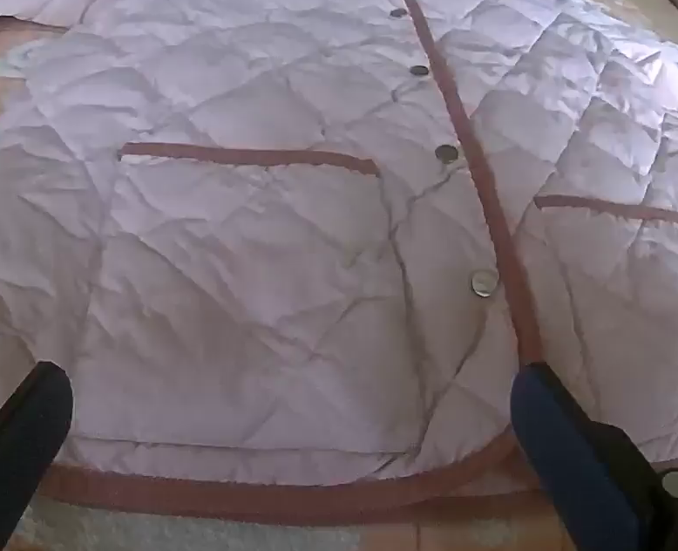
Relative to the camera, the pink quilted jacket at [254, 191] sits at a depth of 26.1 centimeters.
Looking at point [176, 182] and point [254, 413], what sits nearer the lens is point [254, 413].
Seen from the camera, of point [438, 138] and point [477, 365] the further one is point [438, 138].
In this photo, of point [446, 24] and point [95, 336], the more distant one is point [446, 24].
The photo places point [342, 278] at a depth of 24.3 centimeters.
